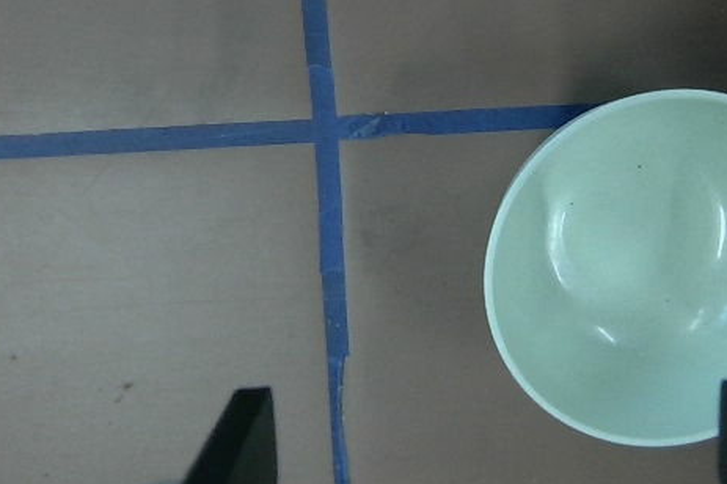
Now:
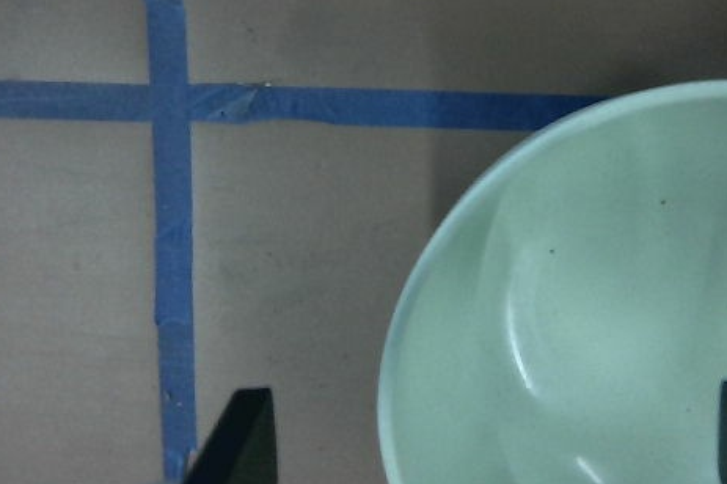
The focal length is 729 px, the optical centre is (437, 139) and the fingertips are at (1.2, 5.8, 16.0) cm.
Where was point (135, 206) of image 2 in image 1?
[305, 197]
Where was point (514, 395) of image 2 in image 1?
[558, 296]
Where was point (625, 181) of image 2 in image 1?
[615, 155]
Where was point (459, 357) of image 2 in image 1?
[523, 271]
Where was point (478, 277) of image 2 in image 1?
[530, 223]
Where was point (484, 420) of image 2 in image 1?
[543, 312]
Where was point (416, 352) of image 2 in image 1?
[502, 273]
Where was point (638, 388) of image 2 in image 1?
[633, 288]
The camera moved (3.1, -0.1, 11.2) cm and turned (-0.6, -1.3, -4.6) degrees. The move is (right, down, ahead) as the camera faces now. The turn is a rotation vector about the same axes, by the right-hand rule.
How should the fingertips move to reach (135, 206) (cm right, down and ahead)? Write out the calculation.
Match in image 1: (305, 197)
Lens distortion: small
Corrected for the turn = (305, 197) rotated by (0.6, 1.3, 4.6) degrees = (318, 179)
Shift in x = 318 - 135 = 183 px
Pixels from centre = 318 - 437 = -119 px
Depth = (focal length × move right - pixels from centre × move ahead) / shift = (729 × 3.1 - (-119) × 11.2) / 183 = (2259.9 - (-1332.8)) / 183 = 3592.7 / 183 = 19.6 cm
Right of the camera = (x - centre x) × depth / focal length = (135 - 437) × 19.6 / 729 = -8.1 cm
Down from the camera = (y - centre y) × depth / focal length = (206 - 139) × 19.6 / 729 = 1.8 cm
Offset = (right, down, depth) - fingertips = (-8.1, 1.8, 19.6) - (1.2, 5.8, 16.0) = (-9.3, -4.0, 3.6) cm
Between the fingers? no
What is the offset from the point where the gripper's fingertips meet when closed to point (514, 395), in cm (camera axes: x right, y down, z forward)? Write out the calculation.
Match in image 1: (558, 296)
Lens distortion: small
Corrected for the turn = (558, 296) rotated by (0.6, 1.3, 4.6) degrees = (562, 298)
Shift in y = 298 - 395 = -97 px
Pixels from centre = 298 - 139 = 159 px
Depth = (focal length × move down - pixels from centre × move ahead) / shift = (729 × (-0.1) - 159 × 11.2) / (-97) = (-72.9 - 1780.8) / (-97) = -1853.7 / (-97) = 19.1 cm
Right of the camera = (x - centre x) × depth / focal length = (514 - 437) × 19.1 / 729 = 2.0 cm
Down from the camera = (y - centre y) × depth / focal length = (395 - 139) × 19.1 / 729 = 6.7 cm
Offset = (right, down, depth) - fingertips = (2.0, 6.7, 19.1) - (1.2, 5.8, 16.0) = (0.8, 0.9, 3.1) cm
Between the fingers? no
